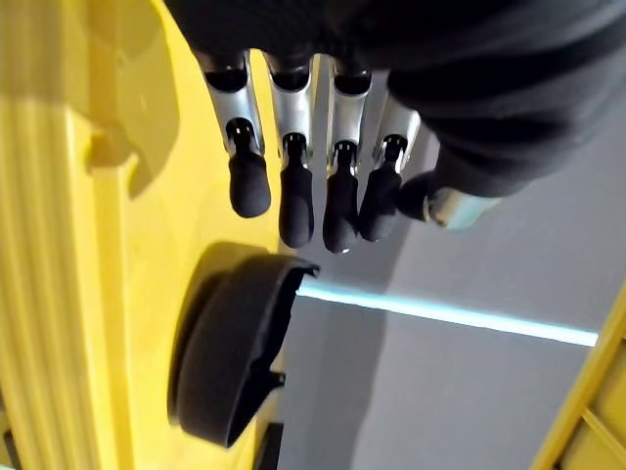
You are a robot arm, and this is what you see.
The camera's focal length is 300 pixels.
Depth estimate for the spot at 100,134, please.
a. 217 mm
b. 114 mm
b
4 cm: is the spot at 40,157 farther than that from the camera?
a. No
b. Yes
b
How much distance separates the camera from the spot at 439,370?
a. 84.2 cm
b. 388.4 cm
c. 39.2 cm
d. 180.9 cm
a
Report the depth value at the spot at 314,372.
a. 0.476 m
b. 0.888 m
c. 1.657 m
b
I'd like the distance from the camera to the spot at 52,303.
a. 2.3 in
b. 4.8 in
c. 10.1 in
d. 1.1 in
b
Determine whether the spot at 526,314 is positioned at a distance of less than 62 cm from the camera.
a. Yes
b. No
b
